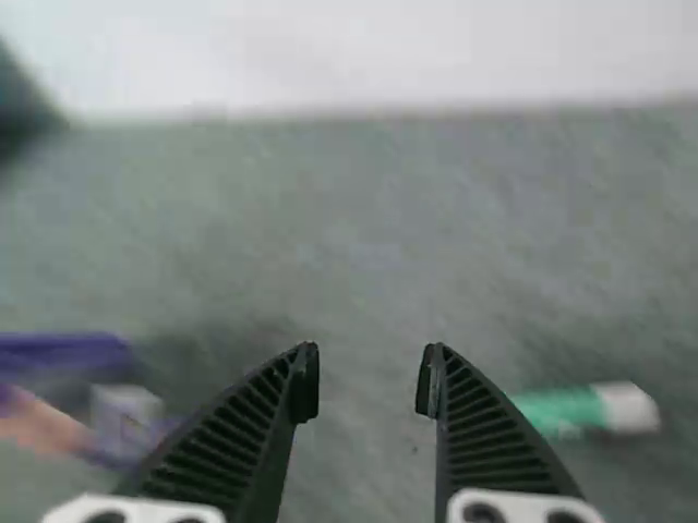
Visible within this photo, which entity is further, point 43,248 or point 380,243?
point 43,248

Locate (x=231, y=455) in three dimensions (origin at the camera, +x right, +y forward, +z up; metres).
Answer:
(-0.023, 0.088, -0.035)

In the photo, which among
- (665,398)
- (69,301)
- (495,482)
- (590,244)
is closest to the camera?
(495,482)

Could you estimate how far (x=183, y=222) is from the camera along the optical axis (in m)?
0.404

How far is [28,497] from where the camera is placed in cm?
29.5

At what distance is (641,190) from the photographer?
1.075 ft

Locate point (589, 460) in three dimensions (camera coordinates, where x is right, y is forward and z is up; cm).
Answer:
(11.5, 24.6, -9.9)

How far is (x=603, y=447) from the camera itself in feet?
0.813

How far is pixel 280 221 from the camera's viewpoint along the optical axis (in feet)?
1.251

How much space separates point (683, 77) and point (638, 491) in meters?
0.287

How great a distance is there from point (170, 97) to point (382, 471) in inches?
15.25

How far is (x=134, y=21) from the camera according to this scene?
1.339ft

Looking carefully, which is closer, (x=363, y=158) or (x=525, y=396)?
(x=525, y=396)

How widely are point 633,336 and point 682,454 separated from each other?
0.064m

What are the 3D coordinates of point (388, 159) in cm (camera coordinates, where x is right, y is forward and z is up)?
(2.4, 39.5, 8.3)

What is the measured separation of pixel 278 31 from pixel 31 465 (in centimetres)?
34.9

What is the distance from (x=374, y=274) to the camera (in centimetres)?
33.4

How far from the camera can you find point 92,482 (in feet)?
0.961

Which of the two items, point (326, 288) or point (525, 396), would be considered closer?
point (525, 396)

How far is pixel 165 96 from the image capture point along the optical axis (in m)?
0.468

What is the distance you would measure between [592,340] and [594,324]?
0.010 meters

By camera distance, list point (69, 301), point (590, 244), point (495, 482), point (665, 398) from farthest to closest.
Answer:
point (69, 301) → point (590, 244) → point (665, 398) → point (495, 482)

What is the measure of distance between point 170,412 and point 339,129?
0.264 metres
